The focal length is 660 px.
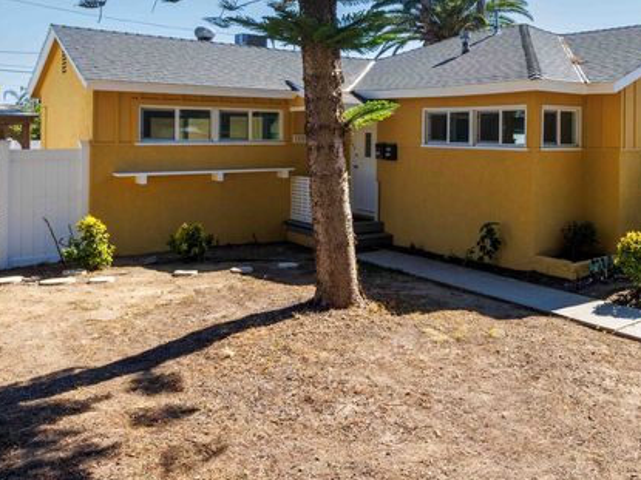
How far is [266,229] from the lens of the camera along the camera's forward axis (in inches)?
551

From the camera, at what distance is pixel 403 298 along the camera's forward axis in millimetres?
9028

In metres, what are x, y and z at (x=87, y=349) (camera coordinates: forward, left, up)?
(7.72, 2.20, -1.02)

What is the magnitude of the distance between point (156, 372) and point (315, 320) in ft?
5.93

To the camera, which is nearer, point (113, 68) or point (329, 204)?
point (329, 204)

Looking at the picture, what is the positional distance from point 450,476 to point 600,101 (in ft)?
24.4

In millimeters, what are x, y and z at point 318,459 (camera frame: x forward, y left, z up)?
(4966, -75, -1470)

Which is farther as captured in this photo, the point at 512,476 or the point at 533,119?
the point at 533,119

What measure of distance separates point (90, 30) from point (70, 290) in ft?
21.8

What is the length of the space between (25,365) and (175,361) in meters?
1.39

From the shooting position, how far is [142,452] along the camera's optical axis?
5329mm

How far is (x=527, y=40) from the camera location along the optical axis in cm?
1060

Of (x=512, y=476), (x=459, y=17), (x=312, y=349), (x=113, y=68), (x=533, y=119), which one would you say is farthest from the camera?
(x=459, y=17)

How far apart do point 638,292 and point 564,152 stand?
2.72 m

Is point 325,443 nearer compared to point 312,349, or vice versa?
point 325,443

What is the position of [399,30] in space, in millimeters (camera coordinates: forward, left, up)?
(7467, -947, 2482)

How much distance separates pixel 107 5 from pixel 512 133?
234 inches

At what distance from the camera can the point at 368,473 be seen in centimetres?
471

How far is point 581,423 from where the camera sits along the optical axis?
16.9ft

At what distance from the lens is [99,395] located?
644 centimetres

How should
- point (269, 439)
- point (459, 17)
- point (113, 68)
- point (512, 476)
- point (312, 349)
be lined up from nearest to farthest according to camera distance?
point (512, 476)
point (269, 439)
point (312, 349)
point (113, 68)
point (459, 17)

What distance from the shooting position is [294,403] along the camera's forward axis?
592 centimetres

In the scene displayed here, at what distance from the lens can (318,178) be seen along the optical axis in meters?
7.92
